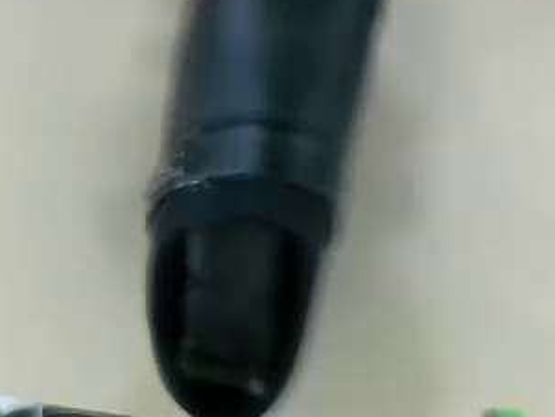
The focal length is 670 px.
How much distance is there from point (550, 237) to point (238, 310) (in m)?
0.186

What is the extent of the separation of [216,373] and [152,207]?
0.073 metres

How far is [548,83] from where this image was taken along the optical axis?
323 millimetres

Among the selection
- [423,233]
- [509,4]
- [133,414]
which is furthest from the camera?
[133,414]

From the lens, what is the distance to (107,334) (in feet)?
1.192

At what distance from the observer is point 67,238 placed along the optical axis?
1.146 ft

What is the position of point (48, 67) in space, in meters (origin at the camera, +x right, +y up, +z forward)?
(-0.116, 0.074, 0.325)

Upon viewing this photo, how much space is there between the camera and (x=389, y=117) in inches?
13.01

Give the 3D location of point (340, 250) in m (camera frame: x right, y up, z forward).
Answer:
(0.033, -0.021, 0.349)

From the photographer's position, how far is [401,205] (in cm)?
34.2

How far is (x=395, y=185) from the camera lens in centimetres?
33.9

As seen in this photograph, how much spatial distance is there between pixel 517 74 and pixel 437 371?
0.560 ft

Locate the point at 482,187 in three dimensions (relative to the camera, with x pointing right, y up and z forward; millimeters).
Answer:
(107, 12, 339)

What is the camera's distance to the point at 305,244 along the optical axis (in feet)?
0.834

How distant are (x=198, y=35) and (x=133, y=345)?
0.178 meters

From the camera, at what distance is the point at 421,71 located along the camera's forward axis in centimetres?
32.4

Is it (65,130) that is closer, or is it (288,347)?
(288,347)

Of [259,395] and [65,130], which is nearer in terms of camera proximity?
[259,395]

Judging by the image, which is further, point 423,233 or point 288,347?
point 423,233

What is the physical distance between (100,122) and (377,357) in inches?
7.73

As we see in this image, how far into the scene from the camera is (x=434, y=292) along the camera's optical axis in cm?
35.4

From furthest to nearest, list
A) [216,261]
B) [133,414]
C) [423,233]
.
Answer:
[133,414]
[423,233]
[216,261]

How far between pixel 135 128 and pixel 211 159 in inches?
3.63
